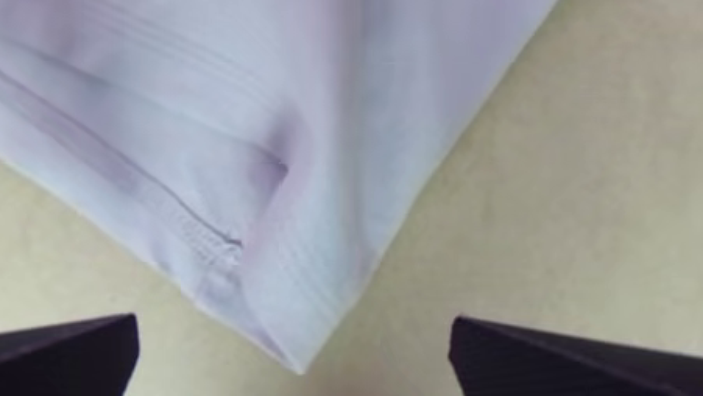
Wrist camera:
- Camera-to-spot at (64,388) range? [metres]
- 0.071 meters
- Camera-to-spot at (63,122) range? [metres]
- 0.123 meters
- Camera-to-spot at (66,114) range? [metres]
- 0.123 meters
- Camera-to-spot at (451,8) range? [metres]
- 0.143 meters
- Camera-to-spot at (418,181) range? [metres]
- 0.155 meters
